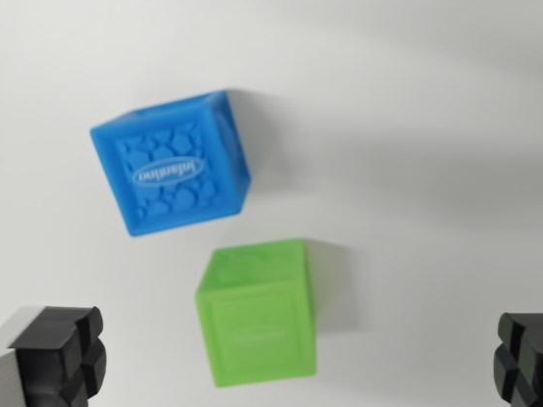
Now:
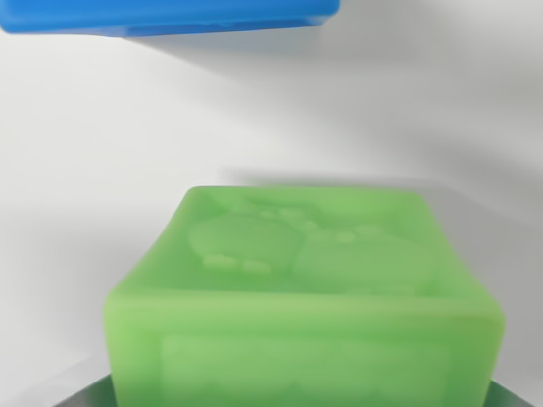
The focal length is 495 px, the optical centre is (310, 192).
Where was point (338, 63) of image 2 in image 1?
[261, 197]
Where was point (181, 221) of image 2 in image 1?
[202, 287]
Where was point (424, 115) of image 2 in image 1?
[306, 212]
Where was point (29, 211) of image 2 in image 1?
[133, 284]
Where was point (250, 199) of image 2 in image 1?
[227, 272]
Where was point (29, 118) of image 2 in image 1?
[127, 243]
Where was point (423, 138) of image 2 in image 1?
[308, 222]
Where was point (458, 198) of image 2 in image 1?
[331, 246]
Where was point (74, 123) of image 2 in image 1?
[148, 242]
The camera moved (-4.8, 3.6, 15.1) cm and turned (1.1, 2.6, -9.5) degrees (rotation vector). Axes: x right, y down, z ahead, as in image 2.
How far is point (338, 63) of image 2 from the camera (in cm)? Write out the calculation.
Match in image 1: (261, 197)
Lens distortion: small
With the camera's turn undone = (261, 197) rotated by (-1.1, -2.6, 9.5) degrees = (237, 196)
Parallax in y = 196 − 63 = 133 px
Pixels from centre = 196 − 192 = 4 px
Depth = (focal length × move down − pixels from centre × move ahead) ÷ parallax = (495 × 3.6 − 4 × 15.1) ÷ 133 = (1782 − 60.4) ÷ 133 = 1721.6 ÷ 133 = 12.9 cm
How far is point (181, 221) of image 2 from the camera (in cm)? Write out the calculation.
Match in image 1: (202, 287)
Lens distortion: small
With the camera's turn undone = (202, 287) rotated by (-1.1, -2.6, 9.5) degrees = (163, 277)
Parallax in y = 277 − 221 = 56 px
Pixels from centre = 277 − 192 = 85 px
Depth = (focal length × move down − pixels from centre × move ahead) ÷ parallax = (495 × 3.6 − 85 × 15.1) ÷ 56 = (1782 − 1283.5) ÷ 56 = 498.5 ÷ 56 = 8.9 cm
